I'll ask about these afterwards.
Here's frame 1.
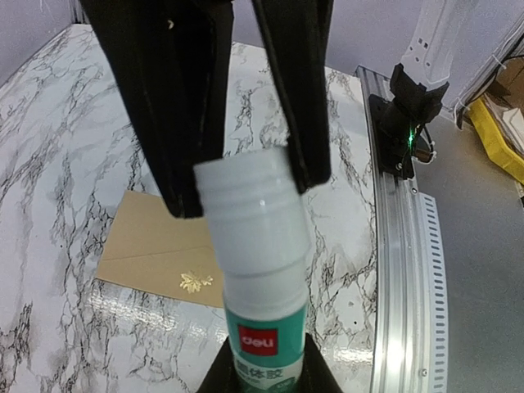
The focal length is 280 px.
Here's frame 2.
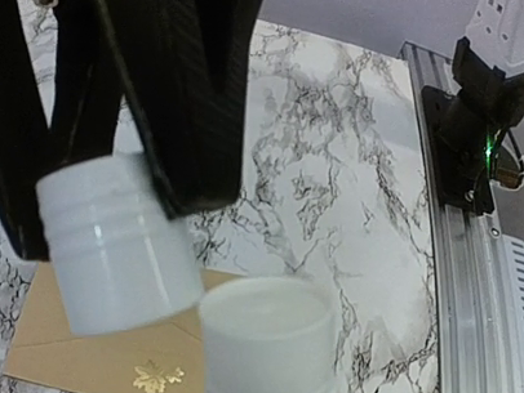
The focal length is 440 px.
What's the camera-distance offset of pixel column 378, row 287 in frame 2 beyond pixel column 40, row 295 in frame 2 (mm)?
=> 59 millimeters.
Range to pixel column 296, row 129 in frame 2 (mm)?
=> 436 millimeters.
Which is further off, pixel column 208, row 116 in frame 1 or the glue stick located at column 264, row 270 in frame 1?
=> Pixel column 208, row 116 in frame 1.
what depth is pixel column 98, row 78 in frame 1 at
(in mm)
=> 383 millimeters.
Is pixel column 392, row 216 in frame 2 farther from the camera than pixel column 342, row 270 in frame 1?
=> Yes.
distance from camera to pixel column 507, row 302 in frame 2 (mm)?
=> 358 millimeters.
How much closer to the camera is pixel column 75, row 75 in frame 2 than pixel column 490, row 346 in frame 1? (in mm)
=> 216 millimeters.
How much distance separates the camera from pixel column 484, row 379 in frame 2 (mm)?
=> 305 millimeters.
